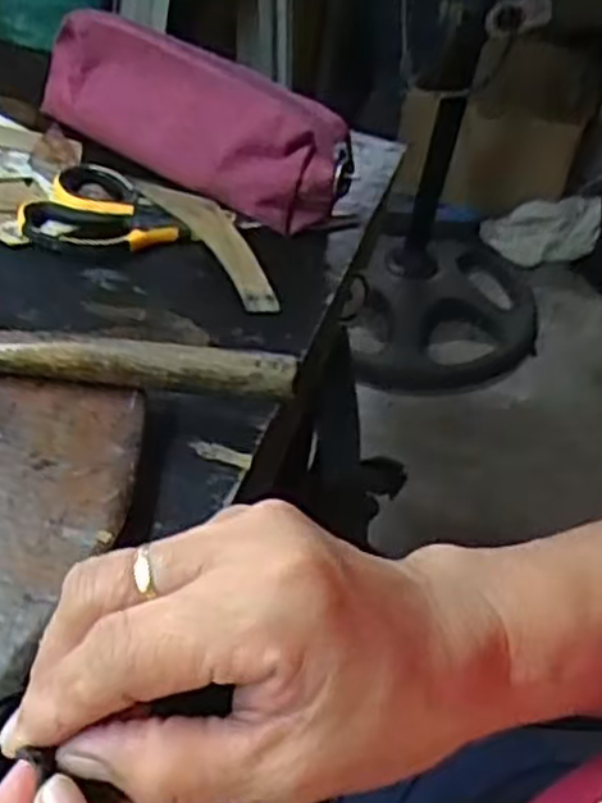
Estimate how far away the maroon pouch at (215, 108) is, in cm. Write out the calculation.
Endpoints: (50, 53), (348, 191)
True size ≈ 21.1 cm
Apparent size = √((348 - 50)² + (191 - 53)²) = 328 px
Focal length ≈ 930 px
Distance from the camera = focal length × true size / apparent size = 930 × 21.1 / 328 = 59.8 cm
